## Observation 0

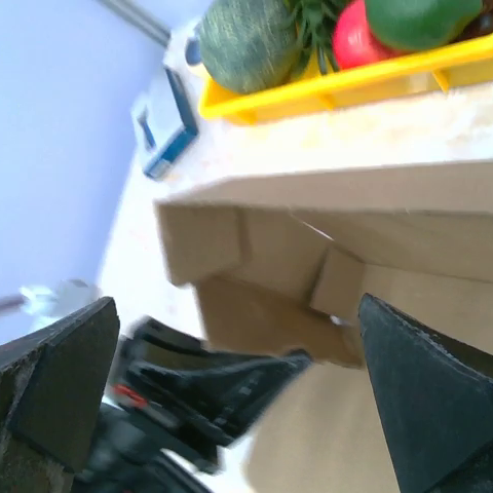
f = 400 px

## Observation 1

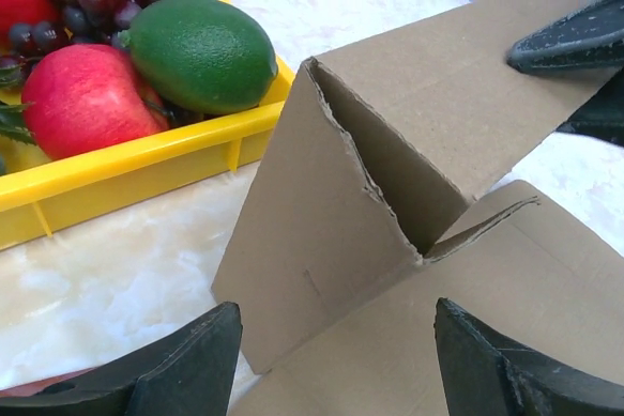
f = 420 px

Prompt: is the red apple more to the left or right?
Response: left

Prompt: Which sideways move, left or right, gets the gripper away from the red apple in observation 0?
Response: left

